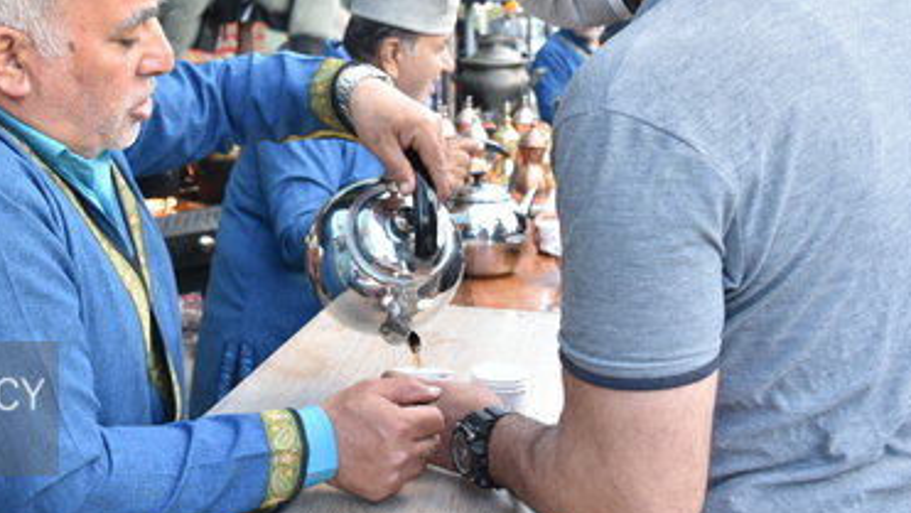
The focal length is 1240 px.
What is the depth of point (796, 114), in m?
0.857
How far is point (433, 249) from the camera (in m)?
1.201
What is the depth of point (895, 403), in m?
0.887
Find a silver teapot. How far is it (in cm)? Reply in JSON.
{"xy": [384, 256], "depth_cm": 120.7}
